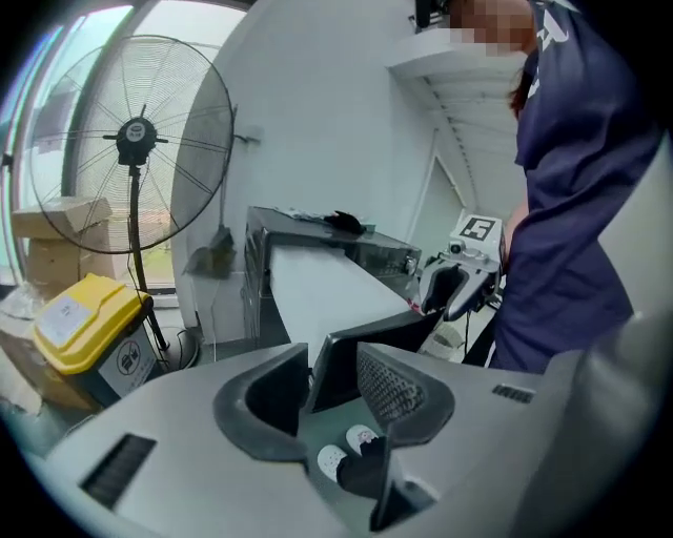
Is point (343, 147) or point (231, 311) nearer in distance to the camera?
point (231, 311)

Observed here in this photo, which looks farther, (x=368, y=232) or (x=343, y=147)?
(x=343, y=147)

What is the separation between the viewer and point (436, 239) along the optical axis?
3.095m

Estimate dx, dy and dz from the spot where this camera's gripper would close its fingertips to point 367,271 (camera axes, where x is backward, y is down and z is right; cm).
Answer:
(-33.0, -3.9, 8.0)

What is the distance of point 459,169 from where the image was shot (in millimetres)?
2532

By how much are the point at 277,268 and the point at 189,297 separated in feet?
3.019

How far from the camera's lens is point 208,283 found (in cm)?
65.9

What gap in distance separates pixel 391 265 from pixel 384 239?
0.400ft

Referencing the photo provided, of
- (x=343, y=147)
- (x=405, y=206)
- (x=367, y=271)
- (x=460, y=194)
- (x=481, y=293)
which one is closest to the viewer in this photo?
(x=481, y=293)

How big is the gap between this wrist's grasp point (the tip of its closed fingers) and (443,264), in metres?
0.230

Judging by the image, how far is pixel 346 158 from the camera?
3.576 feet

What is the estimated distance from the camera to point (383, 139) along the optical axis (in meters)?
1.208

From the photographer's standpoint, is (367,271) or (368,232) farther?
(368,232)

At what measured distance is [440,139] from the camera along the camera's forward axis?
1748mm

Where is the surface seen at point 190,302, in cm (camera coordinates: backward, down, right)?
(-76.4, 21.9, -89.0)

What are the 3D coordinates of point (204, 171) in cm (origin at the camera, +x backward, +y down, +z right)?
(-58.8, -47.3, -65.5)

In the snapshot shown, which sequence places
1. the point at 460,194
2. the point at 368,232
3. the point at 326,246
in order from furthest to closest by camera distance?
the point at 460,194, the point at 368,232, the point at 326,246

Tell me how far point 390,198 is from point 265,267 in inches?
65.29

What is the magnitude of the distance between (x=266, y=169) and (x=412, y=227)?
6.422ft

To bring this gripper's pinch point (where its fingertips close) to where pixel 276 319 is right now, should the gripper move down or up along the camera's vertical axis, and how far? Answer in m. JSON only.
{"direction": "down", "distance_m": 0.079}

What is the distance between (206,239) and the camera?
73.4 centimetres

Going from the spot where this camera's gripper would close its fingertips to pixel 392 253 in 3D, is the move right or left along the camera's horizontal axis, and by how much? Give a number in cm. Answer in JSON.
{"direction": "right", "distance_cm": 16.9}

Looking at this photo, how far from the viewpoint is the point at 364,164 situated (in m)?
1.211

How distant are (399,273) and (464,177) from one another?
4.094 metres

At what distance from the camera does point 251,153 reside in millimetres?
716

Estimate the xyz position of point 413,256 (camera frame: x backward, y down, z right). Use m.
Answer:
(-0.561, -0.036, 0.291)

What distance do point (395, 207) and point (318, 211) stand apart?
41.28 inches
